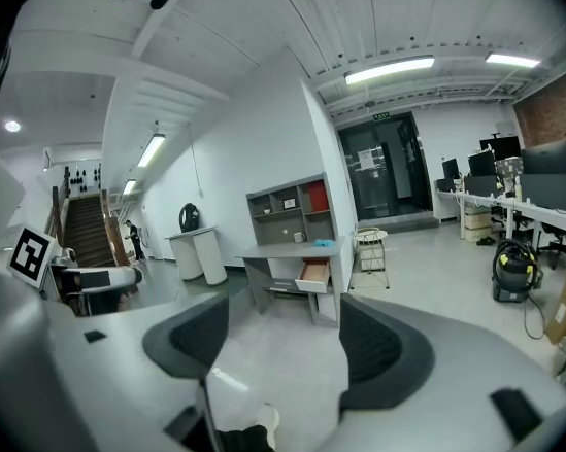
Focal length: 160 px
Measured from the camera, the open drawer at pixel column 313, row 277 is 1.12 m away.
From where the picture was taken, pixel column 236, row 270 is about 2.41 m away.
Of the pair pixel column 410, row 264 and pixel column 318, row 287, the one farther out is pixel column 410, row 264.
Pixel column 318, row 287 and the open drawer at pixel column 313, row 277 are 0.11 m apart.
